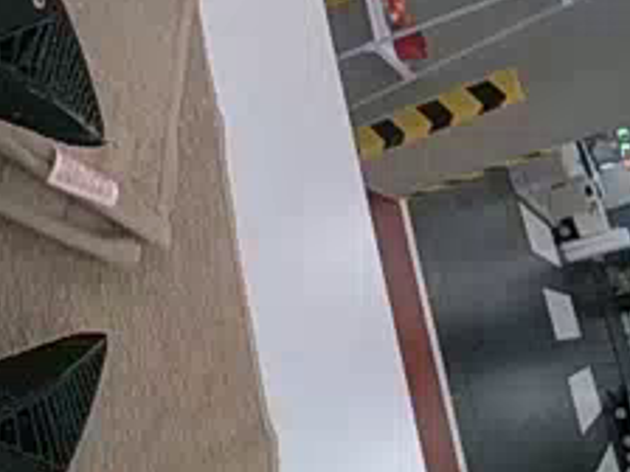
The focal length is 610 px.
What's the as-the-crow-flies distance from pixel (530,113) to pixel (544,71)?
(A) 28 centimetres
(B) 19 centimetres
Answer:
A
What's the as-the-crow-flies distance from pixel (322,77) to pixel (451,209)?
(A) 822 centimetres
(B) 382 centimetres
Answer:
B
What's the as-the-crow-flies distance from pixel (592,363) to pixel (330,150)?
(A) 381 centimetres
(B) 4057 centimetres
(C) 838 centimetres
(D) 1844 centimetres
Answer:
C
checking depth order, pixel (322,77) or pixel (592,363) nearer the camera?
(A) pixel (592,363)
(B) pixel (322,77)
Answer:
B
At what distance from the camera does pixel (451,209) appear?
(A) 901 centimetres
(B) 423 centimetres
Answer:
B
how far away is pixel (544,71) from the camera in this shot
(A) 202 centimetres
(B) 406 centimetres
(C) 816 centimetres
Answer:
A
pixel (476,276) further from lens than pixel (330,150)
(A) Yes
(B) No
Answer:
A
